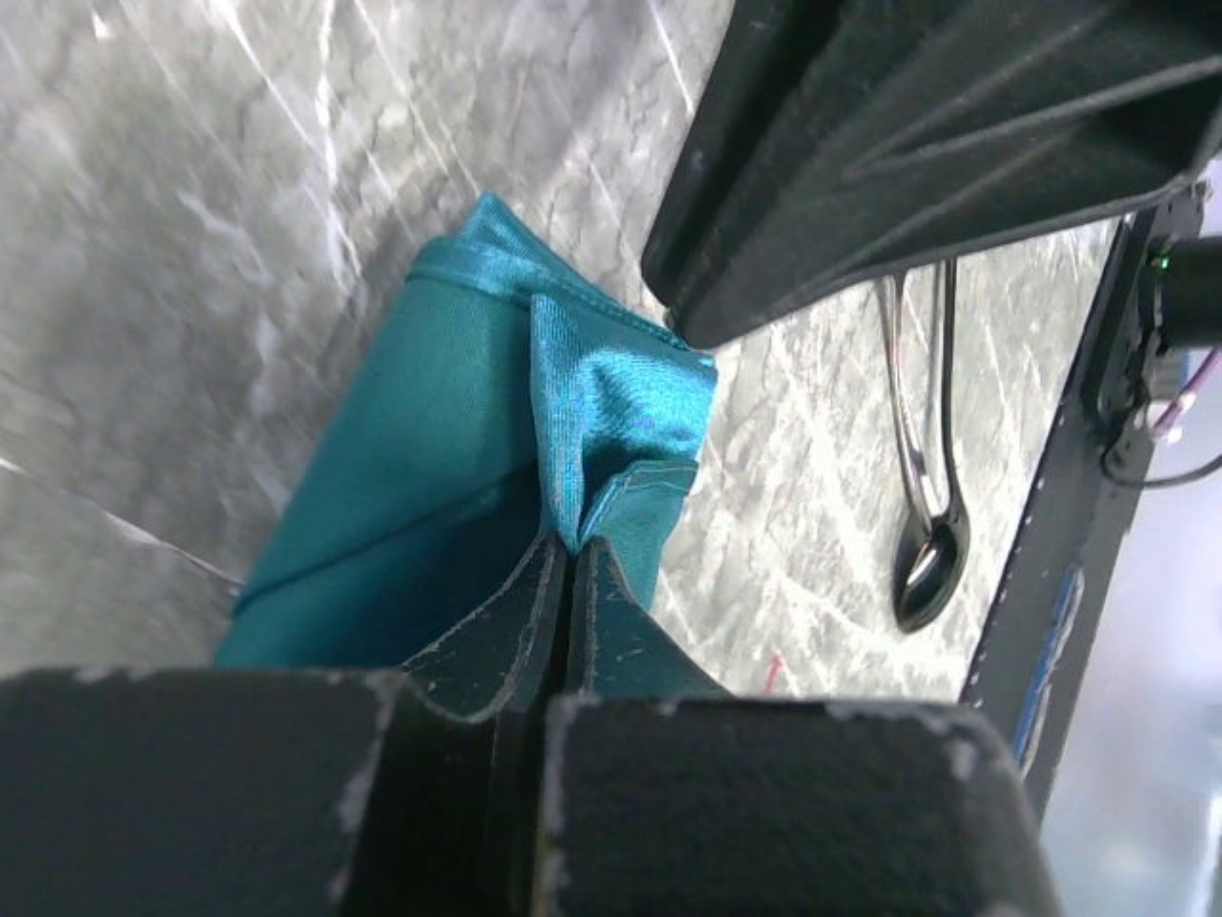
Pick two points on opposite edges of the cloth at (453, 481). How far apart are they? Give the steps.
Physical span ≈ 8.1 cm
Edges: (334, 419), (654, 586)
Span in pixels = √((654 - 334)² + (586 - 419)²) = 361 px
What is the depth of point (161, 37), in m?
0.127
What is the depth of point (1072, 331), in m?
0.379
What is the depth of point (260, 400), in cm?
14.1
